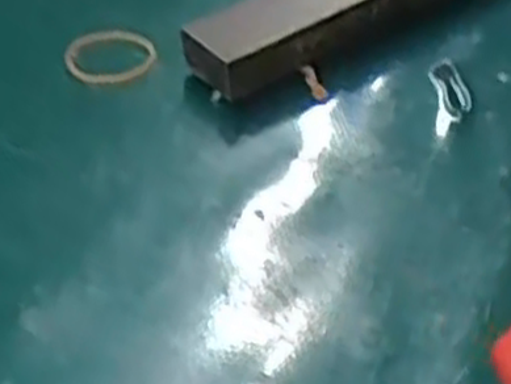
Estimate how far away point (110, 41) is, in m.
0.37
